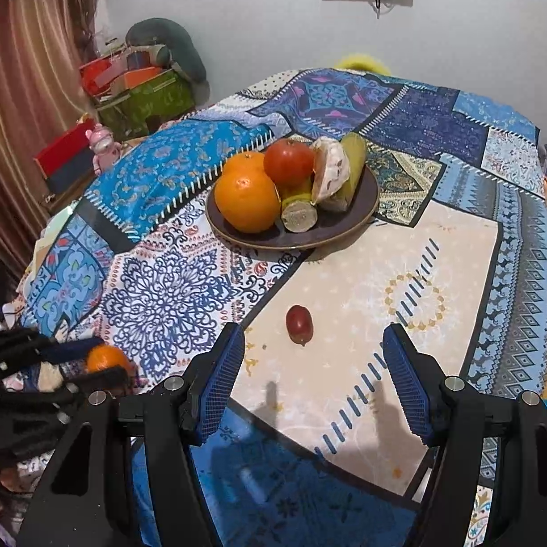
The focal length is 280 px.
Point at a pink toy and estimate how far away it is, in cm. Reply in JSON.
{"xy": [103, 145], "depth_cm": 67.1}
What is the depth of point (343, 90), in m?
0.482
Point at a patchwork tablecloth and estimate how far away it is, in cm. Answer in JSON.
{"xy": [177, 297], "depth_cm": 23.1}
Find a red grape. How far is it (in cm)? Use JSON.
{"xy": [298, 324], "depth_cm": 19.5}
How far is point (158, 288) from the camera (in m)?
0.239
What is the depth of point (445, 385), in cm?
7.2
